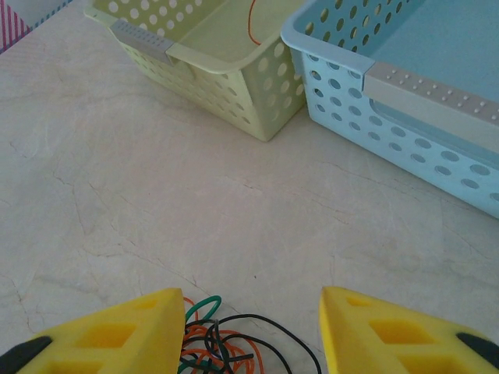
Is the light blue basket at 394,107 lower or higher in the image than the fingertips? Higher
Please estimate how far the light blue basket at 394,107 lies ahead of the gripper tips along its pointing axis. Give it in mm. Approx. 78 millimeters
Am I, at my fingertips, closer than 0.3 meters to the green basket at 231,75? Yes
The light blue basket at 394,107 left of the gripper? No
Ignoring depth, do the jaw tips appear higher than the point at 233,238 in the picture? No
